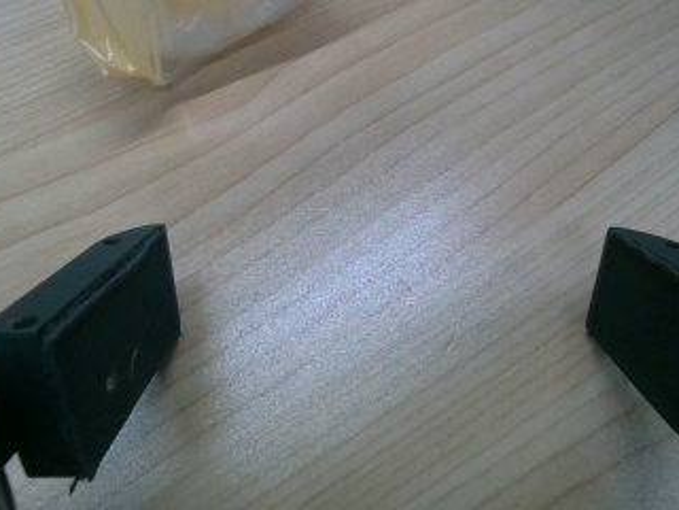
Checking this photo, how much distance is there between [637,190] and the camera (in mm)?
109

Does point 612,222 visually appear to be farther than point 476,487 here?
Yes

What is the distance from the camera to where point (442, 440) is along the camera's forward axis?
88 millimetres

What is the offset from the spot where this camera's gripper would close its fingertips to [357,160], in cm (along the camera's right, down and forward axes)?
(-0.9, -3.0, 0.0)

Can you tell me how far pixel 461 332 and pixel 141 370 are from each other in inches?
2.42

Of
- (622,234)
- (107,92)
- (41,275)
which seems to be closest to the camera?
(622,234)

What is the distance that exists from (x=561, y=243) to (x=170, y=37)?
10.6 centimetres

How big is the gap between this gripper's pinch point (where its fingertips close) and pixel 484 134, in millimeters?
44

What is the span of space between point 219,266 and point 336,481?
1.97 inches

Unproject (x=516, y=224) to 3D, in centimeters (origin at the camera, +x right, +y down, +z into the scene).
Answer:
(4.1, -0.7, 10.5)

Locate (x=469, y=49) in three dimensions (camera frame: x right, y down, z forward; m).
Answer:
(0.037, -0.058, 0.127)

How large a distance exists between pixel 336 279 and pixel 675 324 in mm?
61

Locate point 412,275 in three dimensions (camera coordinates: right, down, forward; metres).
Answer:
(0.016, 0.004, 0.101)

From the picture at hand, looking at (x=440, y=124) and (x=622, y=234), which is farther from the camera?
(x=440, y=124)

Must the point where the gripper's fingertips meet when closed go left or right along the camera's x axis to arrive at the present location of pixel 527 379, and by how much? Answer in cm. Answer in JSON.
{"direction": "right", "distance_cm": 2.4}

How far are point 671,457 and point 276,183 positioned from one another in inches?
3.91

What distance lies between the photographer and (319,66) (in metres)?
0.12

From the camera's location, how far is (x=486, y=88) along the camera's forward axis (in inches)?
4.78

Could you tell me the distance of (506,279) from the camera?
0.10 metres

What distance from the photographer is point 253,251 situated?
10.3 cm

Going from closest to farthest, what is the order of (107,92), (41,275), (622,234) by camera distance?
(622,234) → (41,275) → (107,92)

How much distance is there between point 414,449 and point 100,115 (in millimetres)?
110

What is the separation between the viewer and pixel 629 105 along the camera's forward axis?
0.12 m

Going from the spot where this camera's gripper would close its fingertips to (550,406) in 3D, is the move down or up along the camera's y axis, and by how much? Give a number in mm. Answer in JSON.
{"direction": "down", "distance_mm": 24}

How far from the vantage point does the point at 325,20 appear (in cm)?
13.2

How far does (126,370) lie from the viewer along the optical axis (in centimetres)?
7.2

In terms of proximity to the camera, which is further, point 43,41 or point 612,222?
point 43,41
